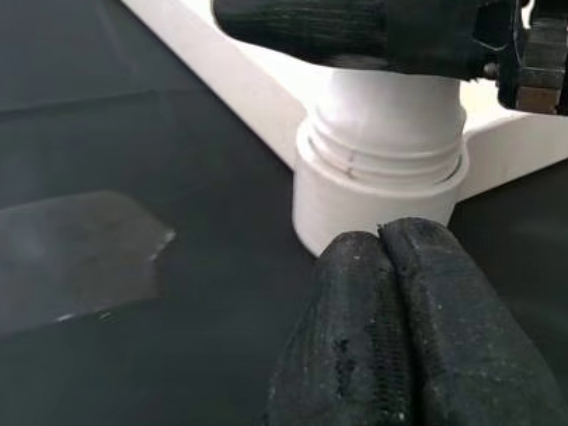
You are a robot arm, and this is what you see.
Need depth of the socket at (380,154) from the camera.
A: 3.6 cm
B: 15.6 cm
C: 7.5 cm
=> B
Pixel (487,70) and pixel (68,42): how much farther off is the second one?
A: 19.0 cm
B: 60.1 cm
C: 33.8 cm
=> A
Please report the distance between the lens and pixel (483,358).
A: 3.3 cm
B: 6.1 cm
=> B
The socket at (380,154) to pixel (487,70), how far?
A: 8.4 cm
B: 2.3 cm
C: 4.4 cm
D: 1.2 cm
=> C
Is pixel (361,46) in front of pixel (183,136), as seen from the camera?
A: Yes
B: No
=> A
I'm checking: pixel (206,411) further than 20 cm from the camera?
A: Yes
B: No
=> B
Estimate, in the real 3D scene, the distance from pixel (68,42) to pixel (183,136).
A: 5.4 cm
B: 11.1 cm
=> B
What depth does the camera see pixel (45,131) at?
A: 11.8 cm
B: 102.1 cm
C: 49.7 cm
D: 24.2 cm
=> D
